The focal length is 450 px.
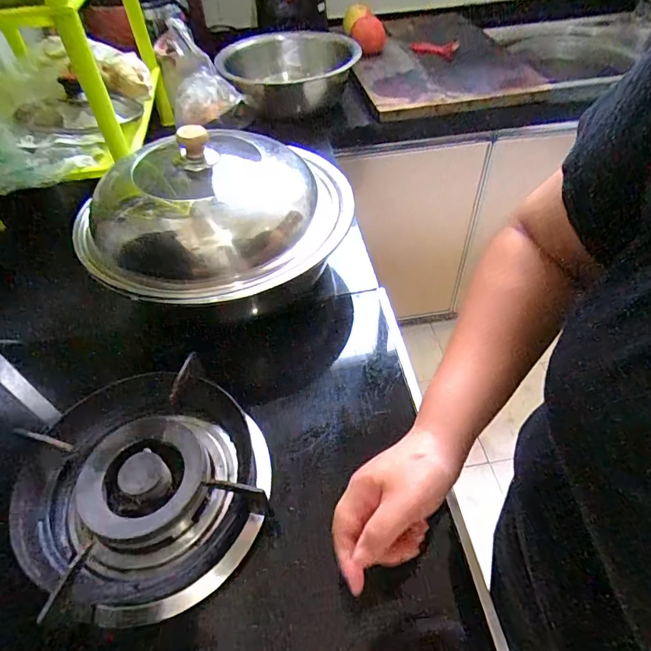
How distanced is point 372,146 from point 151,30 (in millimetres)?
572

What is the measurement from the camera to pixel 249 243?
0.508m

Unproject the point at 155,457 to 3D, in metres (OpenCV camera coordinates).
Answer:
(-0.164, 0.127, 0.433)

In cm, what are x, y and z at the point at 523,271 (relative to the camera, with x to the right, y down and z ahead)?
(16.4, -4.5, 37.4)

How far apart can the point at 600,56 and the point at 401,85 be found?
75.2 cm

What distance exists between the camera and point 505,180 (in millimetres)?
1201

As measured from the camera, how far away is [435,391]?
35.5 cm

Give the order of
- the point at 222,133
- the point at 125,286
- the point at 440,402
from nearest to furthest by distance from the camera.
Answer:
1. the point at 440,402
2. the point at 125,286
3. the point at 222,133

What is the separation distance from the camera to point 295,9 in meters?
1.199

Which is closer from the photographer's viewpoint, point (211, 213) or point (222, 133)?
point (211, 213)

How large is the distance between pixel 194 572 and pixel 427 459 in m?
0.233

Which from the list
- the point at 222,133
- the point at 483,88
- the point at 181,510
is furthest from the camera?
the point at 483,88

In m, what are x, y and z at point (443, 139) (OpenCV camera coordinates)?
(0.267, -0.423, 1.022)

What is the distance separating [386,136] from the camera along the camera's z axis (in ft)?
3.258

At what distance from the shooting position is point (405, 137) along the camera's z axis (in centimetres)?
100.4

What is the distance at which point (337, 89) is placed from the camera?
3.083ft

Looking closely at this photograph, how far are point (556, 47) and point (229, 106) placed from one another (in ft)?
3.377

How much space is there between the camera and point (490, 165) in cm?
113.8

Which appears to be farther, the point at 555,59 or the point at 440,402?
the point at 555,59

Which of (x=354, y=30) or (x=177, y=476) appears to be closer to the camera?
(x=177, y=476)

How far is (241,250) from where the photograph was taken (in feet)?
1.655

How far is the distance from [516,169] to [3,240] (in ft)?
3.794

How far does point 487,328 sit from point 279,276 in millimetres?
229
